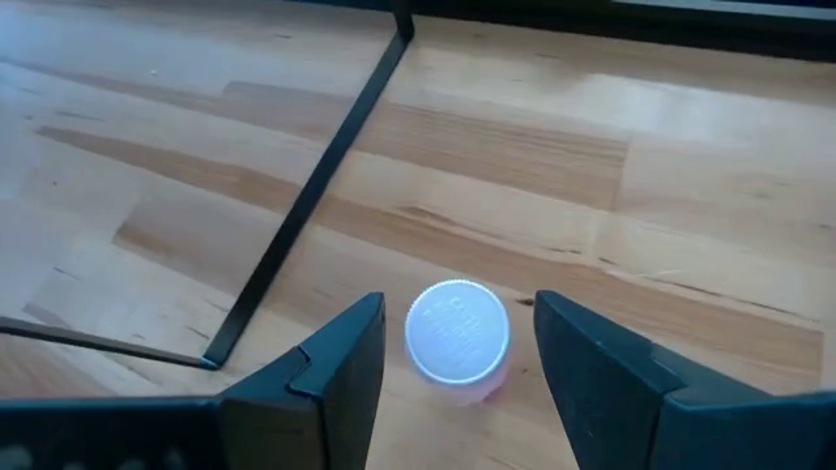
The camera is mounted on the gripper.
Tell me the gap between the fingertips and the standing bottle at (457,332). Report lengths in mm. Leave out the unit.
7
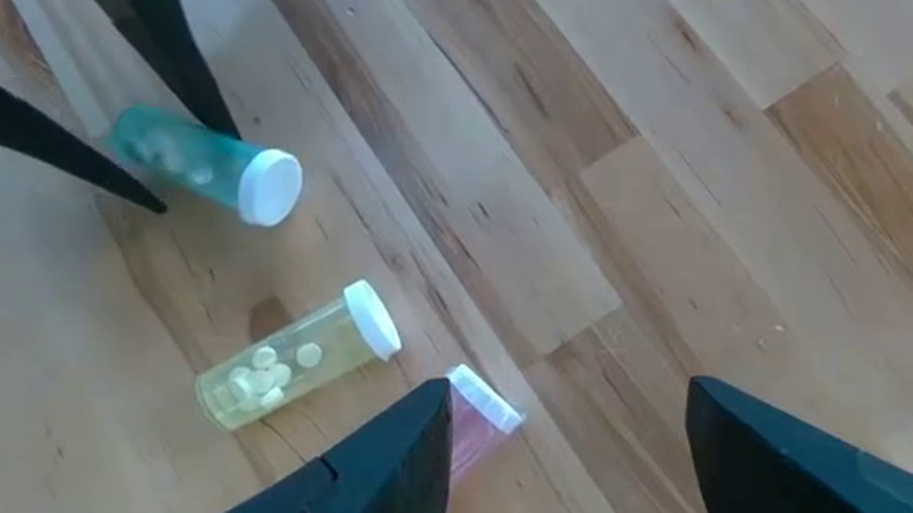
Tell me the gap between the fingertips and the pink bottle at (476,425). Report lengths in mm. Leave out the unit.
104
